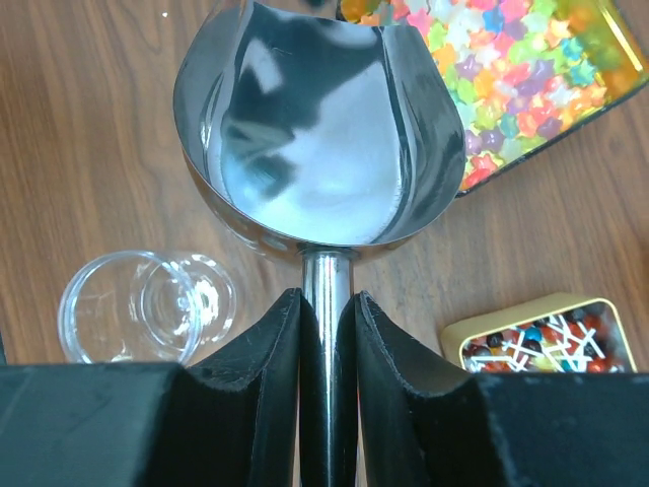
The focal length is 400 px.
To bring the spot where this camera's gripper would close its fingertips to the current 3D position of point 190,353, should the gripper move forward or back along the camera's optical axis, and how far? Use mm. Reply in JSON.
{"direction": "forward", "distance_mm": 119}

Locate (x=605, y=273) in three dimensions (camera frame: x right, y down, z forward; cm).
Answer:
(22.6, 1.9, 32.7)

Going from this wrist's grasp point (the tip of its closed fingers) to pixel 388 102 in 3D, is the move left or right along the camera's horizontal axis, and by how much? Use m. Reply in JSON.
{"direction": "right", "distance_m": 0.026}

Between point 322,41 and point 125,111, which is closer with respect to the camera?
point 322,41

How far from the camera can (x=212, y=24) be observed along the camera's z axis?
15.4 centimetres

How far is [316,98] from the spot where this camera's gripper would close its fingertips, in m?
0.08

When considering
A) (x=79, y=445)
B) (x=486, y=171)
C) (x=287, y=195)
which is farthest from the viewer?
(x=486, y=171)

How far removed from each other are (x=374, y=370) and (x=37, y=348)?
1.227ft

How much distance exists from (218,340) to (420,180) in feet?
0.79

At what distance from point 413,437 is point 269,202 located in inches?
4.14

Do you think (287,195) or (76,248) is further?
(76,248)

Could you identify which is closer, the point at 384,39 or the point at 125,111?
the point at 384,39

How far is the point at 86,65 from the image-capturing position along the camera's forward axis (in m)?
0.34

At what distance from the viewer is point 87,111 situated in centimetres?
34.1

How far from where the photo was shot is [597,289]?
0.33 meters

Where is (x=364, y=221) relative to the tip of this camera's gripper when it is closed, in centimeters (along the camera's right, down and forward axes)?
(1.3, -2.8, 0.0)

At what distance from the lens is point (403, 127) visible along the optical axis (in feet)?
0.57

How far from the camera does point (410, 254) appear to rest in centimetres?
33.1

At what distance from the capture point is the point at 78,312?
1.106ft

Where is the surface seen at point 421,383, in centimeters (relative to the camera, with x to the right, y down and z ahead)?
(1.5, 2.3, 6.8)

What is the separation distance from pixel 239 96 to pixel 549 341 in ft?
0.94

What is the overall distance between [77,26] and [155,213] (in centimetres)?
17.9

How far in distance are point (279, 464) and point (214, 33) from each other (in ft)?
0.50

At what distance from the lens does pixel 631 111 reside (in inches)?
12.95

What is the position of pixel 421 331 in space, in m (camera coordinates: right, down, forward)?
(0.073, 0.067, 0.329)

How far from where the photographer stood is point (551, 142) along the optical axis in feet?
1.02

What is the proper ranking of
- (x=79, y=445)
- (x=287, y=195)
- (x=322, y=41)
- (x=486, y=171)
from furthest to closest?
(x=486, y=171) → (x=322, y=41) → (x=287, y=195) → (x=79, y=445)
